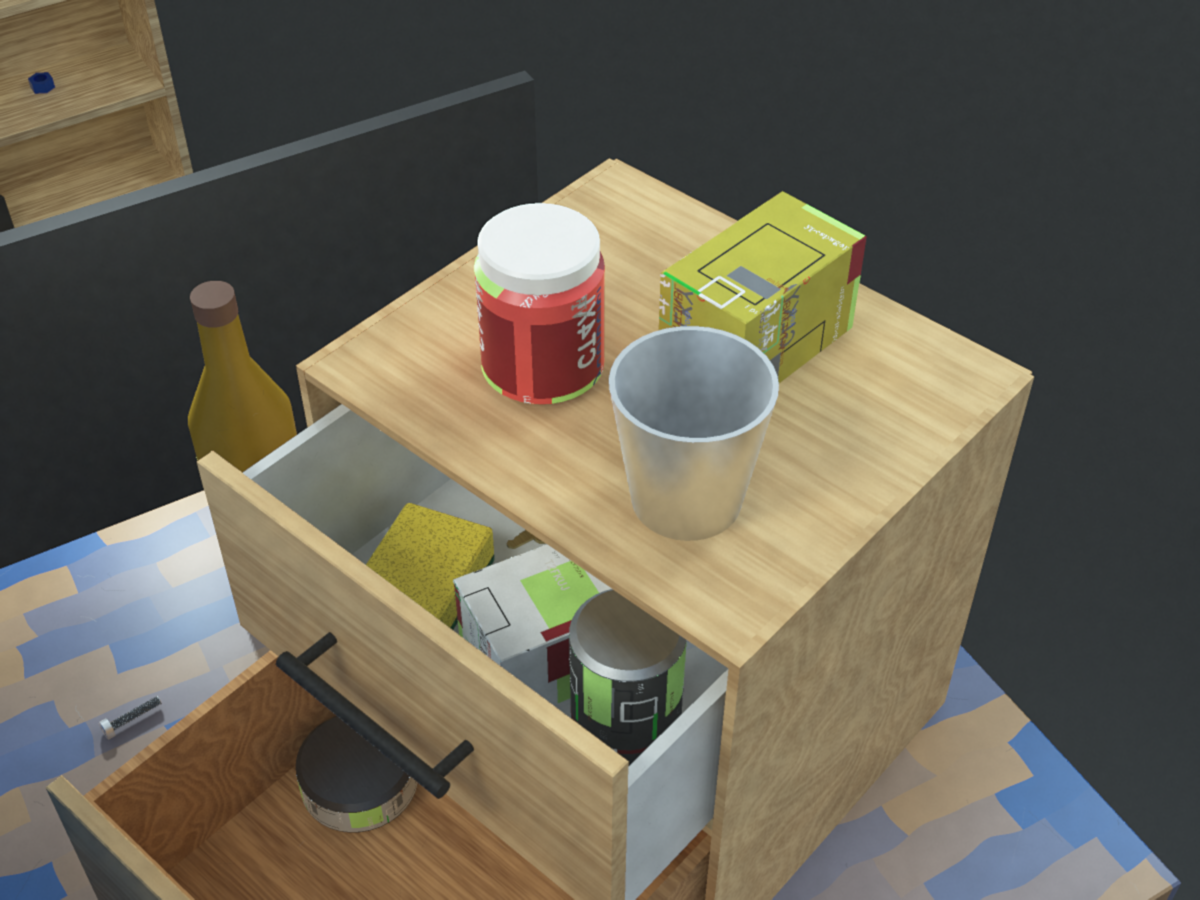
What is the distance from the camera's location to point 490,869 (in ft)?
3.547

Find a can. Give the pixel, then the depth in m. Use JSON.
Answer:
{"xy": [624, 673], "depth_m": 0.845}

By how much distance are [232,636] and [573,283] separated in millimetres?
521

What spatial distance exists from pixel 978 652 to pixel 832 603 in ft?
4.722

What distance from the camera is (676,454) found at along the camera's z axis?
0.791m

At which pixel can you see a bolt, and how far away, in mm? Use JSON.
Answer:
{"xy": [127, 717], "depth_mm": 1169}

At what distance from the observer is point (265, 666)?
1049mm

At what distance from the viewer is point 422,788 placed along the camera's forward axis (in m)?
1.127

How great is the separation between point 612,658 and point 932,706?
40.7cm

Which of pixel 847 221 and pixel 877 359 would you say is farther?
pixel 847 221

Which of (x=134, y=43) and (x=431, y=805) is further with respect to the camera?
(x=134, y=43)

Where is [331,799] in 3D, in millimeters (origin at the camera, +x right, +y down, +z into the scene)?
(-187, 244, 1080)

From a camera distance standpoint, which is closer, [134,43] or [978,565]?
[978,565]

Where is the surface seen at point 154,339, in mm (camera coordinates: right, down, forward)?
(-446, -111, 1547)

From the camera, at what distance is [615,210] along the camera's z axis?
1.066m

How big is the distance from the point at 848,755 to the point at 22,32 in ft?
7.639

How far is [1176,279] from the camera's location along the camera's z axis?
9.224ft

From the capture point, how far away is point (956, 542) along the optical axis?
99.5 centimetres

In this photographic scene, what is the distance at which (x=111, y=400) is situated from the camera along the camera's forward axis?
1.568 meters
